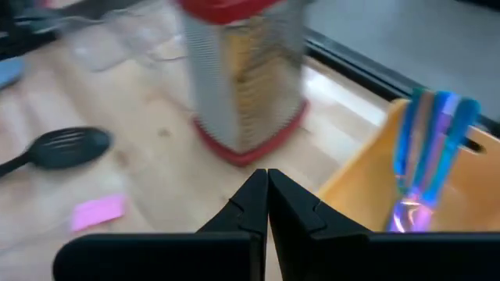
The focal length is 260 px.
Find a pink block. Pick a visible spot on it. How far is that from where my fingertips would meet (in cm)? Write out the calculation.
Where the fingertips would meet: at (273, 182), depth ~ 10.9 cm
Pink block: at (94, 211), depth ~ 30.4 cm
Forward = object depth - fingertip depth = 30.4 - 10.9 = 19.5 cm
Right of the fingertips ~ -19.6 cm
Down from the fingertips ~ 6.9 cm
Total distance = sqrt(forward**2 + right**2 + down**2) = sqrt(19.5**2 + (-19.6)**2 + 6.9**2) = 28.5 cm
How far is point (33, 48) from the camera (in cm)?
50.0
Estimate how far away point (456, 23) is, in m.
1.84
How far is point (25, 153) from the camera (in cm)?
33.6
